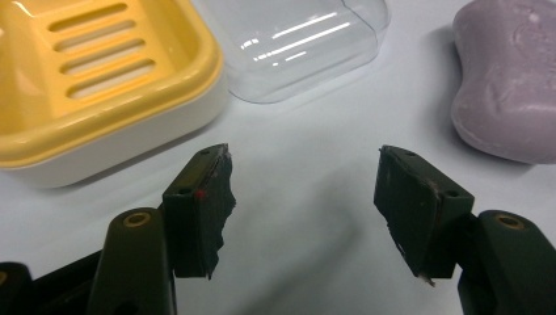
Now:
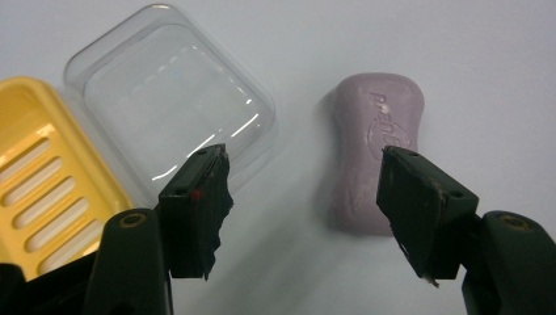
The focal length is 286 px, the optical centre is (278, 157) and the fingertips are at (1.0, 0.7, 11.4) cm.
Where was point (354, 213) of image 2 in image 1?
[500, 109]
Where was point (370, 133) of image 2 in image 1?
[517, 35]
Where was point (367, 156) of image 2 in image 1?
[515, 55]
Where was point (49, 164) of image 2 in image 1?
[121, 24]
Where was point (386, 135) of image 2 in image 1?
[537, 41]
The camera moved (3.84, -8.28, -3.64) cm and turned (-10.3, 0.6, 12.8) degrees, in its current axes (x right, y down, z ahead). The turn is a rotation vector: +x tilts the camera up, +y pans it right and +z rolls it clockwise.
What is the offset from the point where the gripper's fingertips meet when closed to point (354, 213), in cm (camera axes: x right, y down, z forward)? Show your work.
Match in image 1: (500, 109)
Lens distortion: small
With the camera's turn undone = (500, 109) rotated by (10.3, -0.6, -12.8) degrees = (486, 3)
Disparity in y = 3 − 213 = -210 px
Pixels from centre = 3 − 157 = -154 px
Depth = (focal length × move down − pixels from centre × move ahead) ÷ disparity = (286 × (-8.28) − (-154) × (-3.64)) ÷ (-210) = (-2368.08 − 560.56) ÷ (-210) = -2928.64 ÷ (-210) = 13.9 cm
Right of the camera = (x − centre x) × depth ÷ focal length = (354 − 278) × 13.9 ÷ 286 = 3.7 cm
Down from the camera = (y − centre y) × depth ÷ focal length = (213 − 157) × 13.9 ÷ 286 = 2.7 cm
Offset = (right, down, depth) − fingertips = (3.7, 2.7, 13.9) − (1.0, 0.7, 11.4) = (2.7, 2.0, 2.5) cm
Between the fingers? no
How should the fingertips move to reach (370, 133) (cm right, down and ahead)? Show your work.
Match in image 1: (517, 35)
Lens distortion: small
With the camera's turn undone = (517, 35) rotated by (10.3, -0.6, -12.8) degrees = (498, -88)
Disparity in y = -88 − 133 = -221 px
Pixels from centre = -88 − 157 = -245 px
Depth = (focal length × move down − pixels from centre × move ahead) ÷ disparity = (286 × (-8.28) − (-245) × (-3.64)) ÷ (-221) = (-2368.08 − 891.8) ÷ (-221) = -3259.88 ÷ (-221) = 14.8 cm
Right of the camera = (x − centre x) × depth ÷ focal length = (370 − 278) × 14.8 ÷ 286 = 4.8 cm
Down from the camera = (y − centre y) × depth ÷ focal length = (133 − 157) × 14.8 ÷ 286 = -1.2 cm
Offset = (right, down, depth) − fingertips = (4.8, -1.2, 14.8) − (1.0, 0.7, 11.4) = (3.8, -1.9, 3.4) cm
Between the fingers? no
